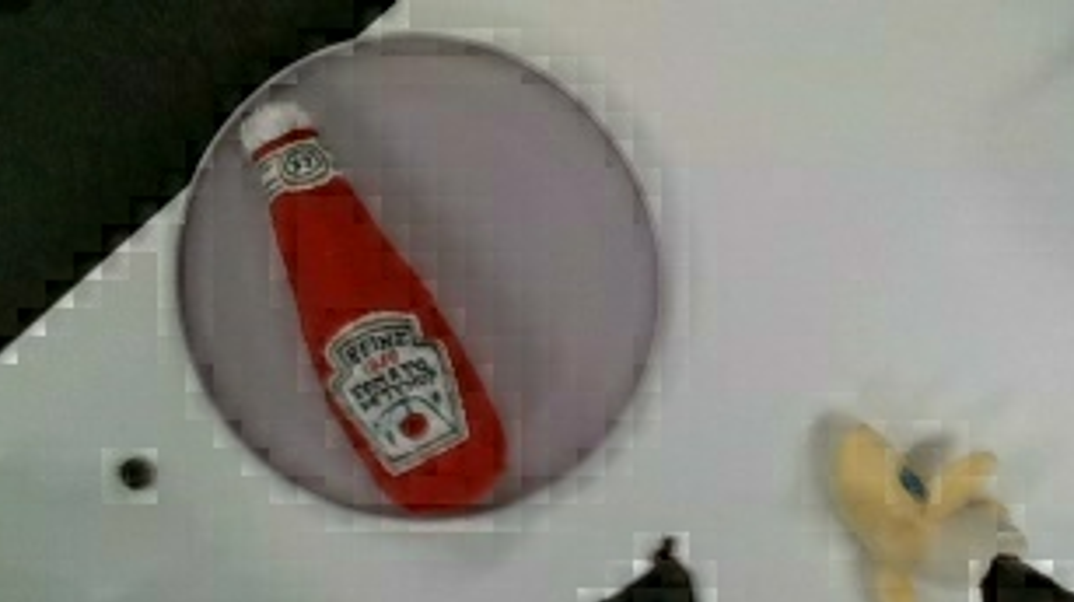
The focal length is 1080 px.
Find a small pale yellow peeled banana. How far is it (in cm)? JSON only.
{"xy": [900, 505], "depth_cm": 56.1}
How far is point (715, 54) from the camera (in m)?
0.568
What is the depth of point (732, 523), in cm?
56.1
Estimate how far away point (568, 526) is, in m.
0.556
